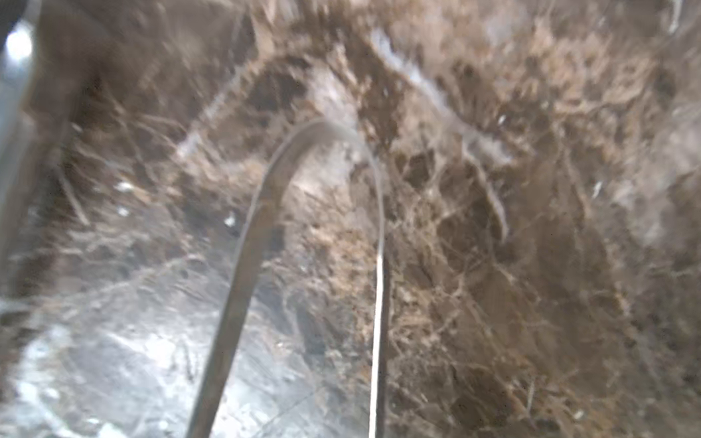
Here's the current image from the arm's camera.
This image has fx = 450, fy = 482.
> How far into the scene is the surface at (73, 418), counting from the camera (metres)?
0.131 metres
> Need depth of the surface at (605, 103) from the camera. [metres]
0.112 metres
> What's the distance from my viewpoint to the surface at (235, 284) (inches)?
4.9 inches
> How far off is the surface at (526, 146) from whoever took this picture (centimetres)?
11.4 centimetres
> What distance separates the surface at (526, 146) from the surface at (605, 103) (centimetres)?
2.2 centimetres
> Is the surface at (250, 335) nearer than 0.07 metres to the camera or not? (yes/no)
No
